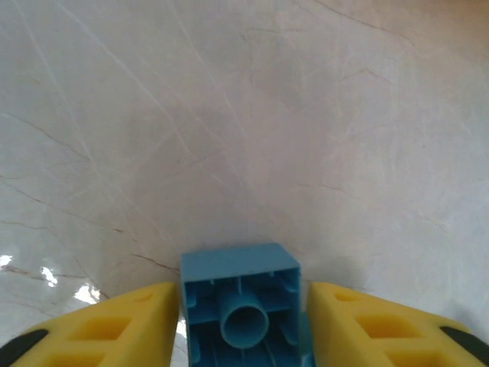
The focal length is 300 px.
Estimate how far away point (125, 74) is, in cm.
8.7
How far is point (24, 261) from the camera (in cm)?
8.8
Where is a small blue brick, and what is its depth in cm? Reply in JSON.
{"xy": [241, 290], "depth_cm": 8.6}
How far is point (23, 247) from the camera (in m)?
0.087
